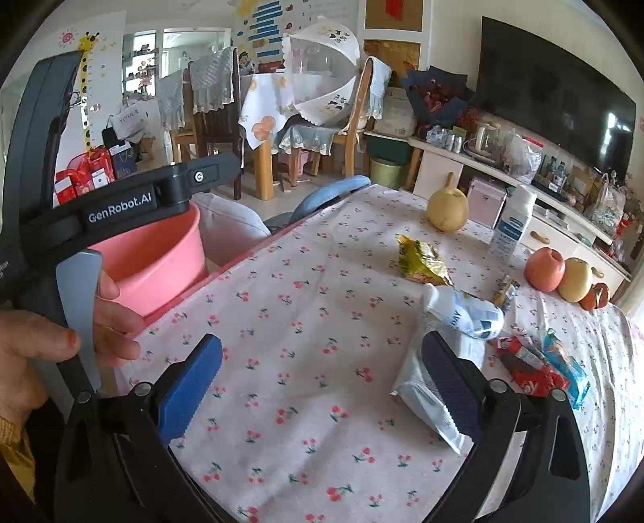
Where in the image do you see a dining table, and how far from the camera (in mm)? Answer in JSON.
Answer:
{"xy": [262, 105], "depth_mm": 1091}

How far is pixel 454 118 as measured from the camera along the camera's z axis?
113.0cm

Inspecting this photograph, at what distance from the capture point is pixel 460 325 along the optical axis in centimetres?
20.0

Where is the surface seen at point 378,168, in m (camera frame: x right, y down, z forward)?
(0.350, -0.628, 1.486)

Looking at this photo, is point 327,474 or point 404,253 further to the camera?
point 404,253

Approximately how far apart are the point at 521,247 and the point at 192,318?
1.945 ft

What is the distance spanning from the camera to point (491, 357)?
0.701 ft

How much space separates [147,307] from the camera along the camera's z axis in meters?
0.223

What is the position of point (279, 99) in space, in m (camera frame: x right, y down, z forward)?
(-0.236, -0.879, 1.083)

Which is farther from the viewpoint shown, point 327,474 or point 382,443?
point 382,443

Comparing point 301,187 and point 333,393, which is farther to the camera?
point 301,187

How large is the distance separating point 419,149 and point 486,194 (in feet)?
1.521

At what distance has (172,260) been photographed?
23.2cm

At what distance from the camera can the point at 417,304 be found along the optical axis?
27.2 centimetres

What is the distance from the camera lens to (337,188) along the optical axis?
0.475 meters

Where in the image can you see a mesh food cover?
(322, 68)

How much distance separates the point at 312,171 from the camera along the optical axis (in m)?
1.819

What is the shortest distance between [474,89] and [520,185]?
134.3 cm

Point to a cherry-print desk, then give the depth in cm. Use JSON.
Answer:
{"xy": [322, 322], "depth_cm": 24.6}

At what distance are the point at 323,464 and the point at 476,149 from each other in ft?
4.867
